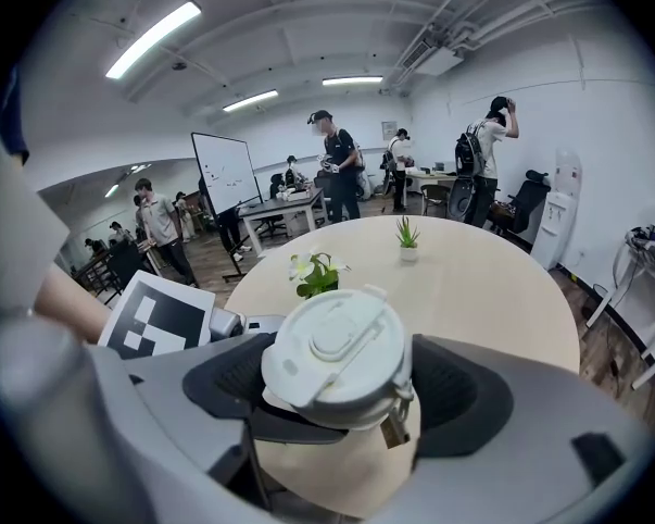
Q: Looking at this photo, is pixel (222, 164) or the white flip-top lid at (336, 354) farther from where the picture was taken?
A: pixel (222, 164)
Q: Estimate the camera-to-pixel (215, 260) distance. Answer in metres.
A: 2.64 m
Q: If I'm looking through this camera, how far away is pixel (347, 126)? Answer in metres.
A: 3.35 m
